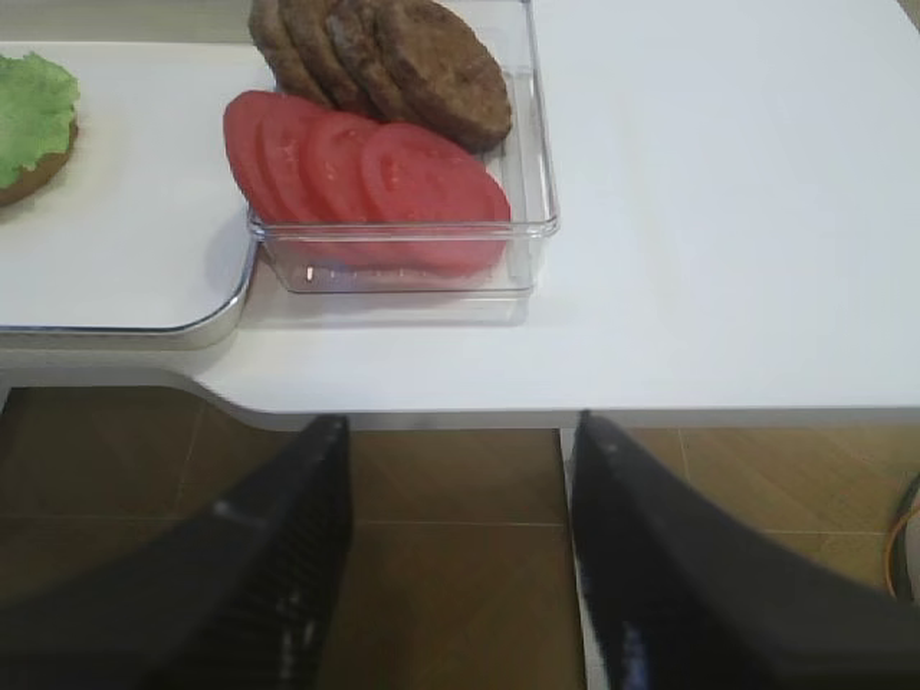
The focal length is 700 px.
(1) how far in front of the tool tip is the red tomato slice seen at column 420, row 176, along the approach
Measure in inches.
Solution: 9.3
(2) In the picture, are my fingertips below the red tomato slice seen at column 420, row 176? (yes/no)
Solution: yes
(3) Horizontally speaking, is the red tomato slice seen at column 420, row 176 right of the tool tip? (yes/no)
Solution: no
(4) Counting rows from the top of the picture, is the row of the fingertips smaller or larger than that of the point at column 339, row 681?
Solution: smaller
